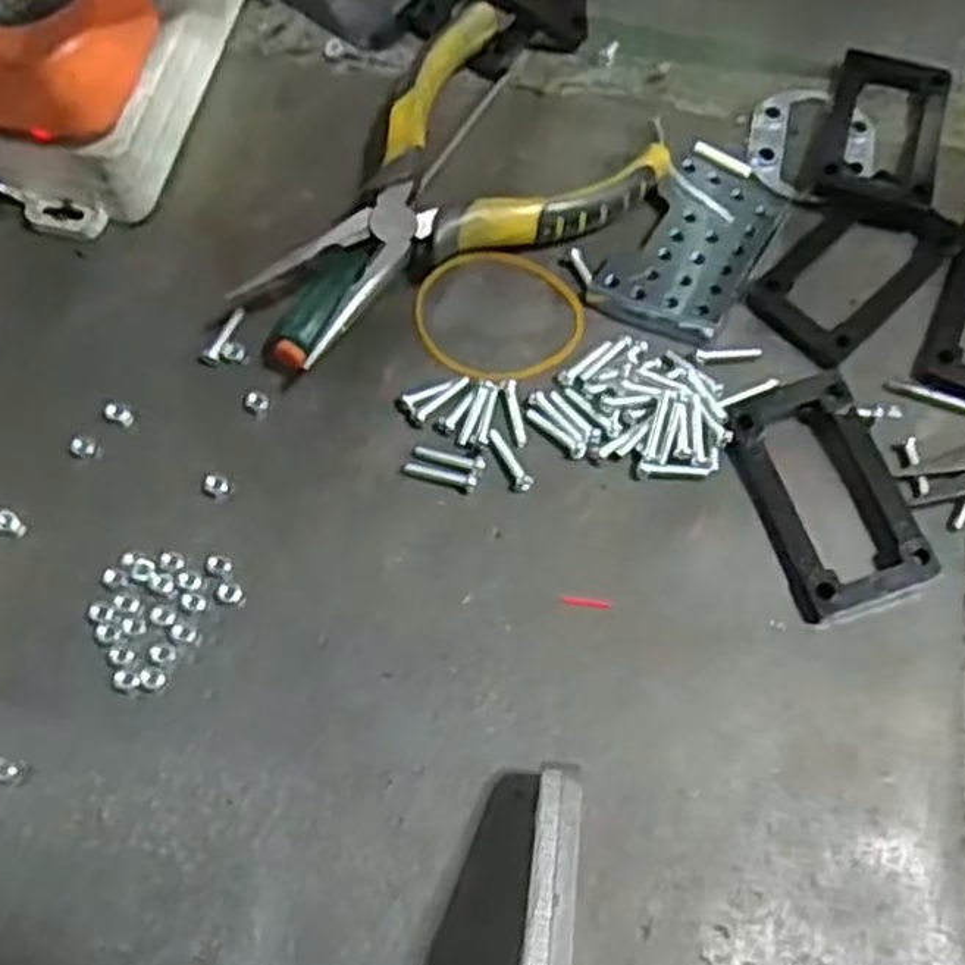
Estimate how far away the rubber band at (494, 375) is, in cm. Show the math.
Opposite edges: (412, 317), (585, 317)
Physical span ≈ 5.8 cm
Span in the image = 585 - 412 = 173 px
Focal length ≈ 980 px
Depth = focal length * physical span / span in the image = 980 * 5.8 / 173 = 32.9 cm
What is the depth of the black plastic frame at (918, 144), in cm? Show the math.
Opposite edges: (897, 58), (871, 202)
Physical span ≈ 5.3 cm
Span in the image = sqrt((897 - 871)^2 + (202 - 58)^2) = 146 px
Depth = focal length * physical span / span in the image = 980 * 5.3 / 146 = 35.6 cm
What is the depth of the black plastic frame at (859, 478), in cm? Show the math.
Opposite edges: (779, 387), (877, 607)
Physical span ≈ 7.6 cm
Span in the image = sqrt((877 - 779)^2 + (607 - 387)^2) = 241 px
Depth = focal length * physical span / span in the image = 980 * 7.6 / 241 = 30.9 cm
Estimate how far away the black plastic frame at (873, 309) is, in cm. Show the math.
Opposite edges: (794, 346), (930, 211)
Physical span ≈ 6.7 cm
Span in the image = sqrt((930 - 794)^2 + (346 - 211)^2) = 192 px
Depth = focal length * physical span / span in the image = 980 * 6.7 / 192 = 34.2 cm
